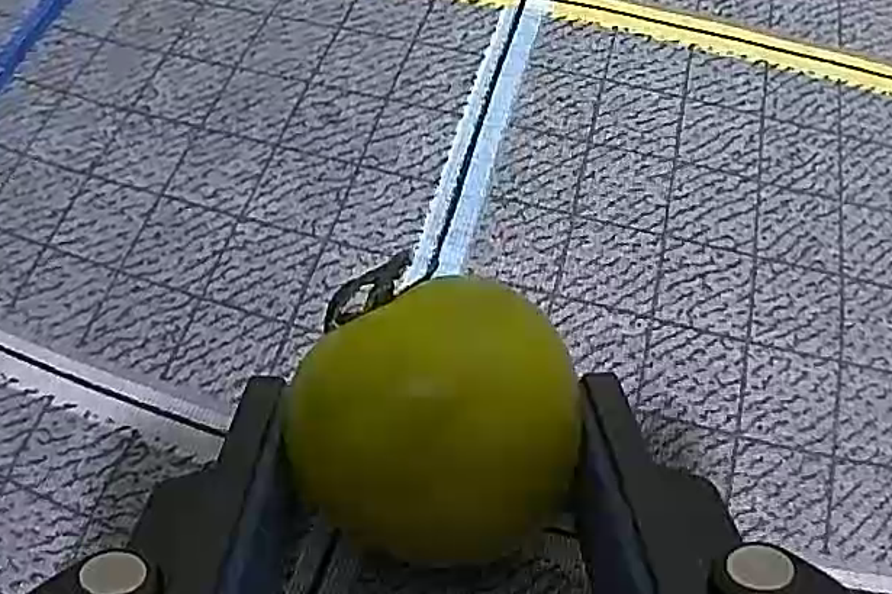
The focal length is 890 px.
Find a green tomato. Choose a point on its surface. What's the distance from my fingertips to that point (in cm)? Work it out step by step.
Where the fingertips would meet: at (430, 419), depth ~ 12.9 cm
Green tomato: at (432, 422), depth ~ 9.8 cm
Ahead = object depth - fingertip depth = 9.8 - 12.9 = -3.1 cm
Right of the fingertips ~ 0.0 cm
Down from the fingertips ~ -0.9 cm
Straight-line distance = sqrt(ahead**2 + right**2 + down**2) = sqrt((-3.1)**2 + 0.0**2 + (-0.9)**2) = 3.2 cm
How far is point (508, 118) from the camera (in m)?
0.167
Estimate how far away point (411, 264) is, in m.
0.148
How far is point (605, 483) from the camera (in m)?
0.092
